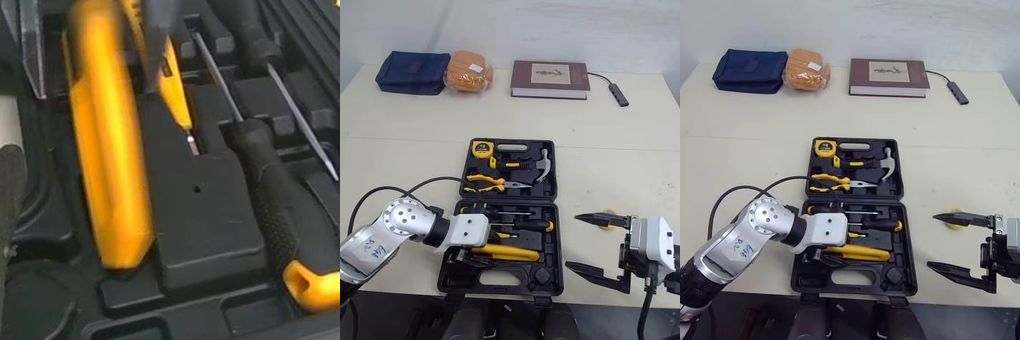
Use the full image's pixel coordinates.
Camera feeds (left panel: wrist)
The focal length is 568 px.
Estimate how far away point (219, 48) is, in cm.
28.6
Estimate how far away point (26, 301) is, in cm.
18.1
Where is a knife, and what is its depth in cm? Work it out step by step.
Location: (104, 144)
Edges: (75, 138), (139, 128)
Size in the image = sqrt((139 - 75)**2 + (138 - 128)**2) = 65 px
Real size ~ 2.6 cm
Depth = focal length * real size / size in the image = 568 * 2.6 / 65 = 22.7 cm
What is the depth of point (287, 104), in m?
0.257
